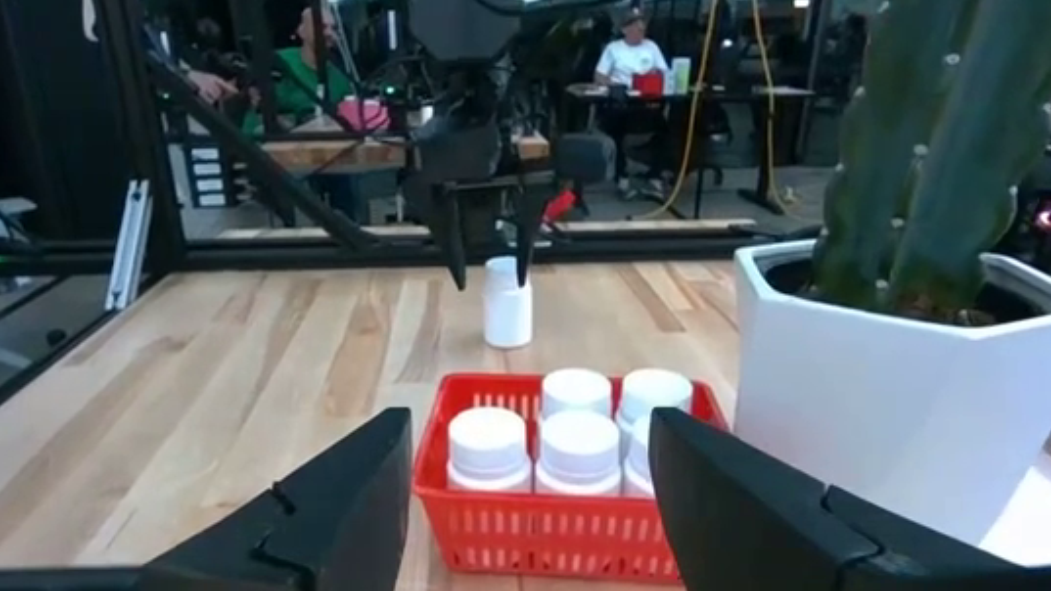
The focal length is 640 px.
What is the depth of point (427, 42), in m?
0.38
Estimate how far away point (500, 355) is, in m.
0.53
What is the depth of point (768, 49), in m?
3.99
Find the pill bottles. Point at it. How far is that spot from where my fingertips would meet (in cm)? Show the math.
Where the fingertips would meet: at (550, 444), depth ≈ 10.9 cm
Pill bottles: at (490, 449), depth ≈ 27.8 cm
Forward = object depth − fingertip depth = 27.8 − 10.9 = 16.9 cm
Right of the fingertips ≈ -1.0 cm
Down from the fingertips ≈ 3.1 cm
Straight-line distance = √(forward² + right² + down²) = √(16.9² + (-1.0)² + 3.1²) = 17.2 cm
